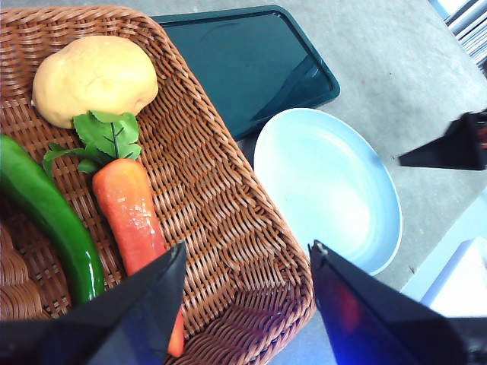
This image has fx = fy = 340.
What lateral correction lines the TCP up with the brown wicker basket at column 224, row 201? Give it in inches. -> 0.8 in left
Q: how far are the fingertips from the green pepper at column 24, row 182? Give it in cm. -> 17.2 cm
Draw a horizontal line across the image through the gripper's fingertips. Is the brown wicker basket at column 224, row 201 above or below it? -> above
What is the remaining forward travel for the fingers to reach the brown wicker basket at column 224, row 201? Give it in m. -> 0.151 m
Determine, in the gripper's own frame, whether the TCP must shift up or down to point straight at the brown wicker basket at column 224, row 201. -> down
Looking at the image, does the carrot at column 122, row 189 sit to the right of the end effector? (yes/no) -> no
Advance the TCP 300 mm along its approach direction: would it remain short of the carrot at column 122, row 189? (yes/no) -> no
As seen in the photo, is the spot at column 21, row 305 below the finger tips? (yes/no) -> yes
